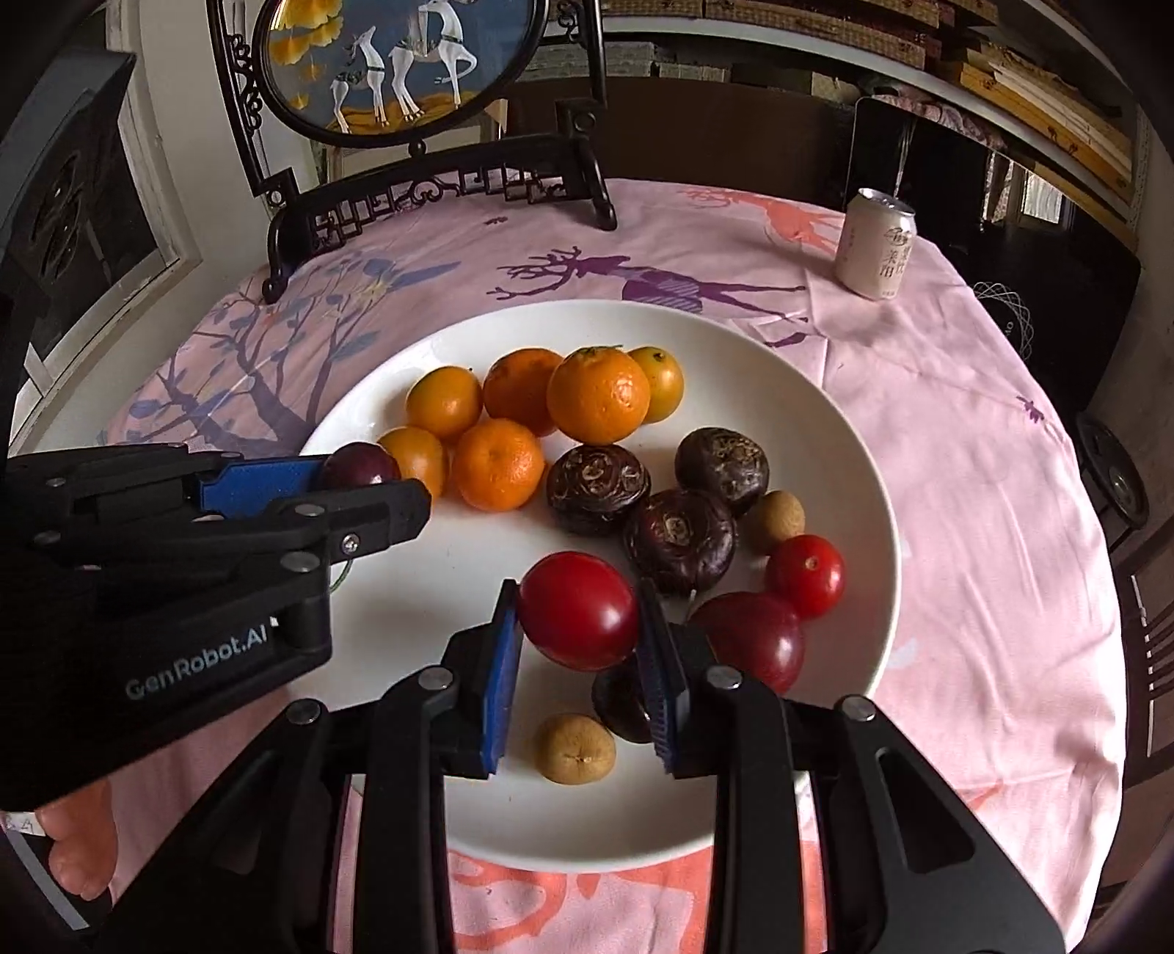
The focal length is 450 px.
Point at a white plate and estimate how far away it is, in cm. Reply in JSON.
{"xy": [401, 604], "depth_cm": 16.7}
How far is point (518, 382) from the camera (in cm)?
19.1
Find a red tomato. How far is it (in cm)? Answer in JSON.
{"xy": [577, 607], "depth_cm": 10.2}
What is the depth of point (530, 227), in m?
0.400
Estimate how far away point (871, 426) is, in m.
0.214
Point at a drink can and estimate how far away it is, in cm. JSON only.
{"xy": [878, 233], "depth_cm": 26.2}
